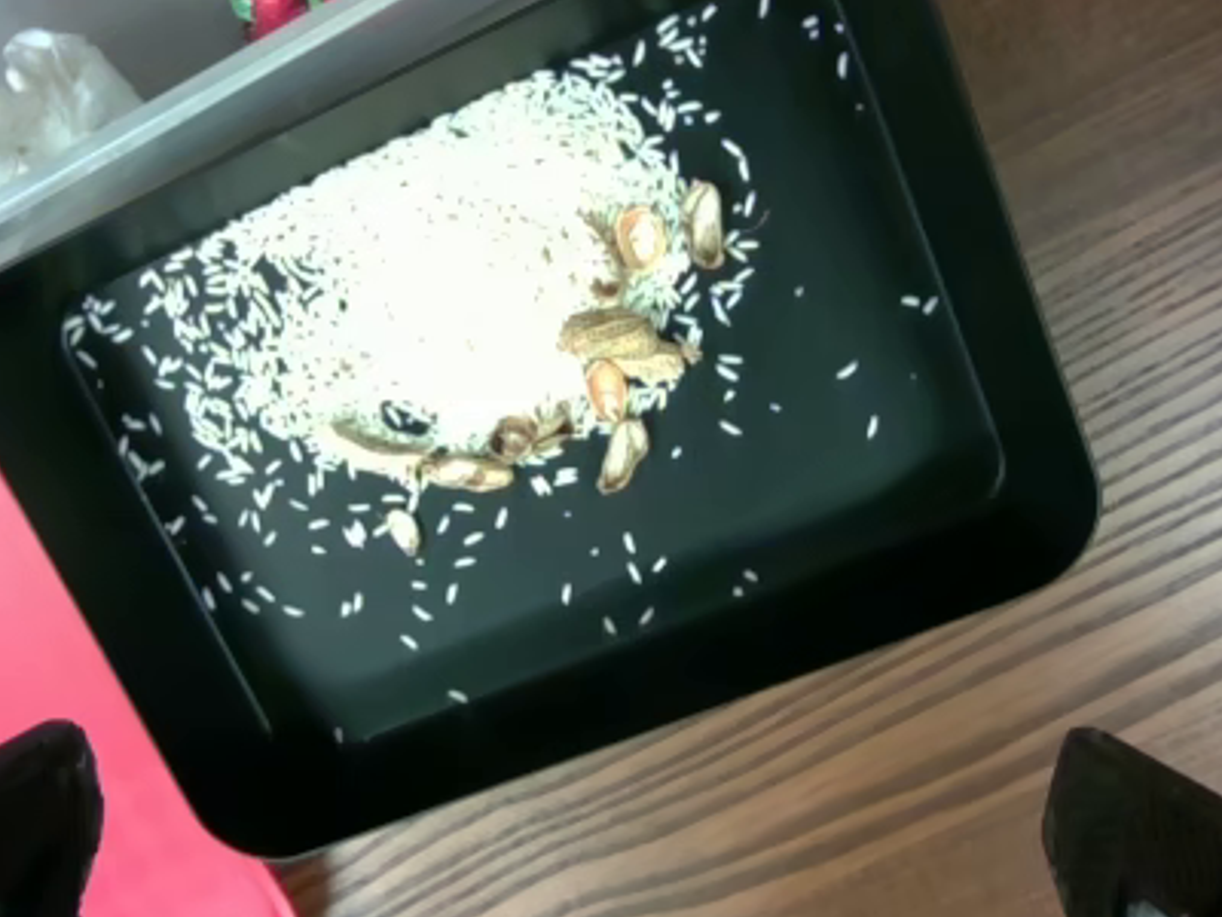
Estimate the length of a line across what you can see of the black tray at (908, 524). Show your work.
Real size ~ 27.3 cm
Edge pixels: (84, 610), (998, 198)
Size in the image = sqrt((998 - 84)**2 + (610 - 198)**2) = 1003 px
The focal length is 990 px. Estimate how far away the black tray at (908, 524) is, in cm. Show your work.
Distance = focal length * real size / size in the image = 990 * 27.3 / 1003 = 26.9 cm
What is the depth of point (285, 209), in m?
0.286
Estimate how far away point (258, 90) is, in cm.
19.6
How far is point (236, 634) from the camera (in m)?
0.318
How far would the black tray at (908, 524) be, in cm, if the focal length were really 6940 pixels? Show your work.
Distance = focal length * real size / size in the image = 6940 * 27.3 / 1003 = 188.9 cm
